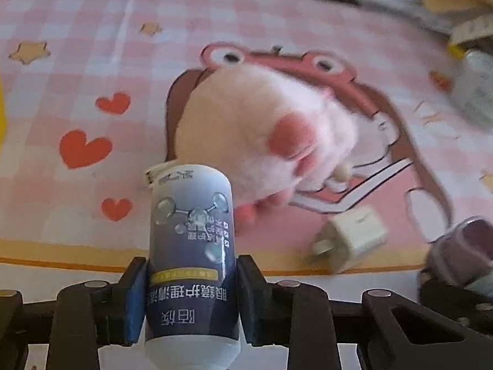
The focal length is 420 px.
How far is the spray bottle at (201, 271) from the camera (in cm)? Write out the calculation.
Physical size ≈ 2.9 cm
Edges: (147, 271), (236, 271)
Size in pixels = 236 - 147 = 89 px
Depth = focal length × physical size / size in pixels = 420 × 2.9 / 89 = 13.7 cm
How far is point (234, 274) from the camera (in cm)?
13.0
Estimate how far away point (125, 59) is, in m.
0.320
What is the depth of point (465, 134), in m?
0.317
